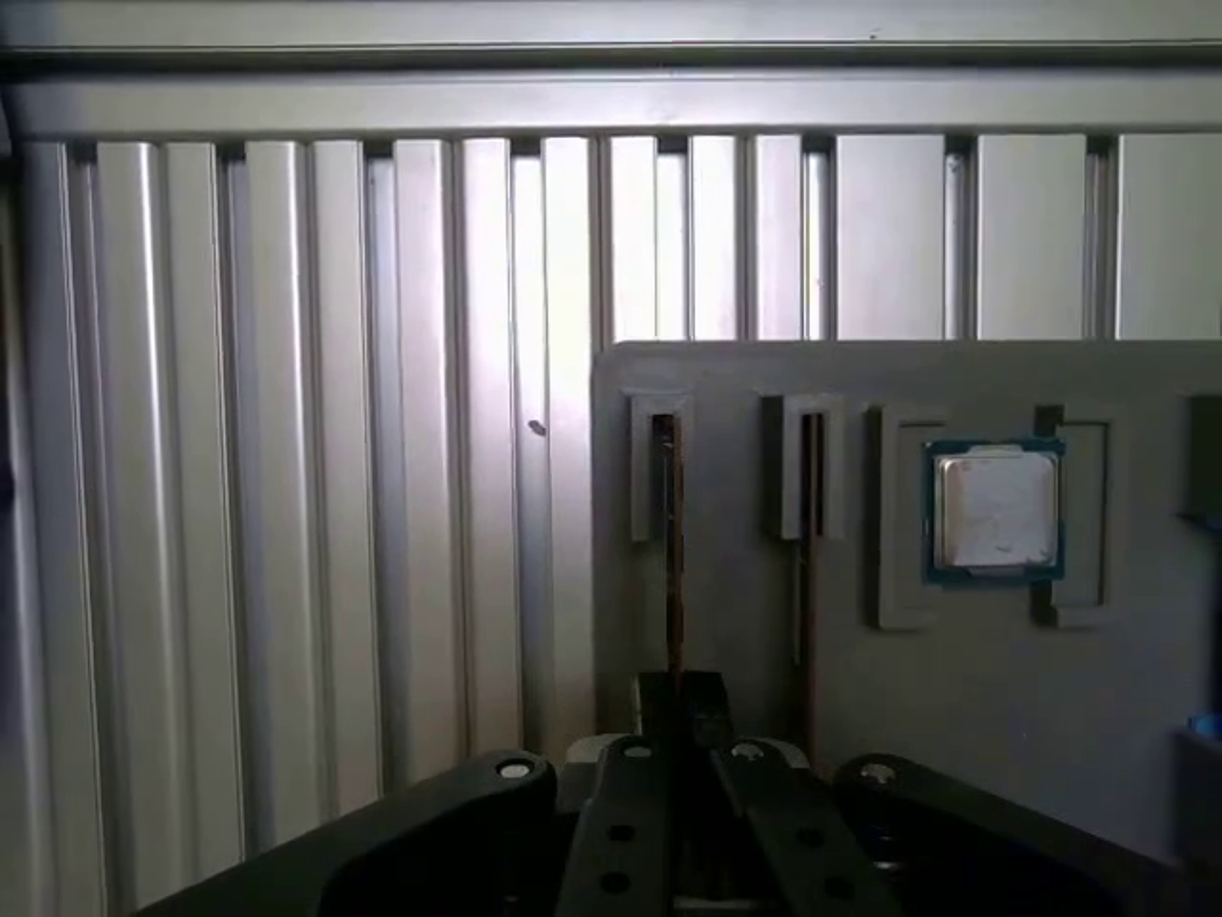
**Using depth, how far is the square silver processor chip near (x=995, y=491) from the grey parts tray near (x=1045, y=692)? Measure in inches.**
About 2.4 inches apart.

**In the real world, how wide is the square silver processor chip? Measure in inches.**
Around 1.3 inches across.

